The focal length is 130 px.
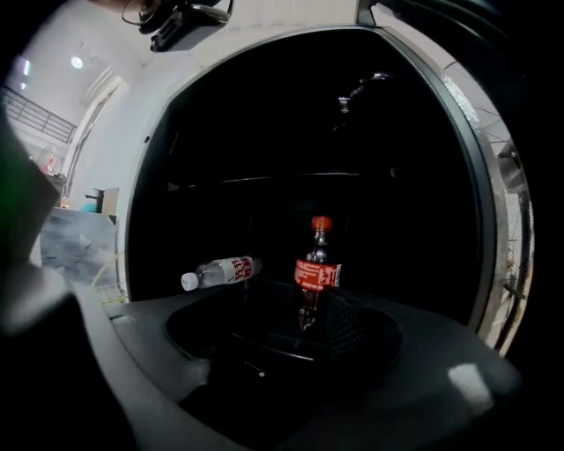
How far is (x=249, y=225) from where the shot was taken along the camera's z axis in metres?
0.409

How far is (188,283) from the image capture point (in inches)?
7.65

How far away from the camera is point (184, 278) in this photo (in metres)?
0.195

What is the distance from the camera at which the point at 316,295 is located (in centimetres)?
14.2

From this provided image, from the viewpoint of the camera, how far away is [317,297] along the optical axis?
0.467 feet

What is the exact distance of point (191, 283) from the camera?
0.646ft

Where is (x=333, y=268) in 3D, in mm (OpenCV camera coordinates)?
(60, 54, 142)

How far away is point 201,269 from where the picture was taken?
22.2 cm

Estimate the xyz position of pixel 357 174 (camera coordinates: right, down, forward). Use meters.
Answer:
(0.095, -0.058, 0.149)

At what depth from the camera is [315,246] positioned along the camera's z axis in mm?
163

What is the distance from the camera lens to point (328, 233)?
16.8 cm
